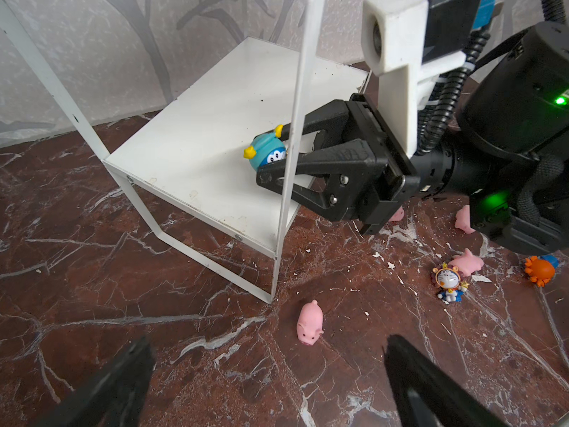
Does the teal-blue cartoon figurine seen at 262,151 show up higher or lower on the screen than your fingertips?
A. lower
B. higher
B. higher

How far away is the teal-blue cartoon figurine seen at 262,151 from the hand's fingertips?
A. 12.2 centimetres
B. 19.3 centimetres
A. 12.2 centimetres

